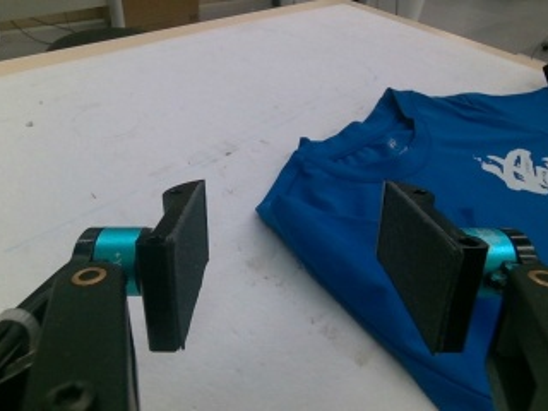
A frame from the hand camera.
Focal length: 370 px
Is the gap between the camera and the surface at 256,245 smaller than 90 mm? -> No
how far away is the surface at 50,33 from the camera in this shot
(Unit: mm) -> 1951 mm
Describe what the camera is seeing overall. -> A two-fingered gripper with flat black pads is held over a white tabletop with a light wooden edge. A blue garment with white lettering lies on the right side of the table. Parts of a room are visible beyond the table.
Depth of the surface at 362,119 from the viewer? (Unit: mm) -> 331 mm
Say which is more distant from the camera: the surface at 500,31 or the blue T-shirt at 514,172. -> The surface at 500,31
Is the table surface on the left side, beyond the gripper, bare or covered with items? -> Bare, with a few marks
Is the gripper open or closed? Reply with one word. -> Open
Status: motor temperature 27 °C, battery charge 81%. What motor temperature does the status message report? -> 27 °C
